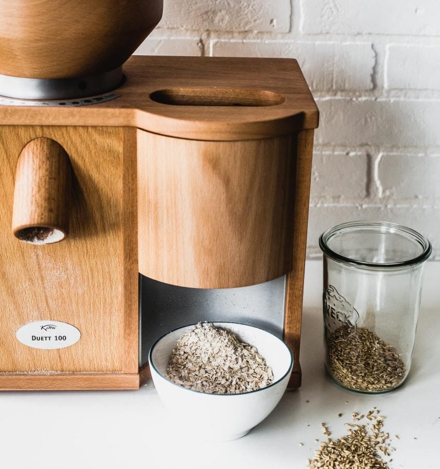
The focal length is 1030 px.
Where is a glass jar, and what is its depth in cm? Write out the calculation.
Position in the image: (371, 301)
Endpoints: (366, 392), (375, 221)
Size in the image = sqrt((375 - 366)^2 + (392 - 221)^2) = 171 px
True size ≈ 16.4 cm
Distance = focal length * true size / size in the image = 1030 * 16.4 / 171 = 98.8 cm
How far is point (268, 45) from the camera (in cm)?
117.8
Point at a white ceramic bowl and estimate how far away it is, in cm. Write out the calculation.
Position in the image: (222, 406)
Endpoints: (161, 398), (289, 377)
Size in the image = sqrt((289 - 161)^2 + (398 - 377)^2) = 130 px
True size ≈ 11.3 cm
Distance = focal length * true size / size in the image = 1030 * 11.3 / 130 = 89.5 cm
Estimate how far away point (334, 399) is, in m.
0.983
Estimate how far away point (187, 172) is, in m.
0.859
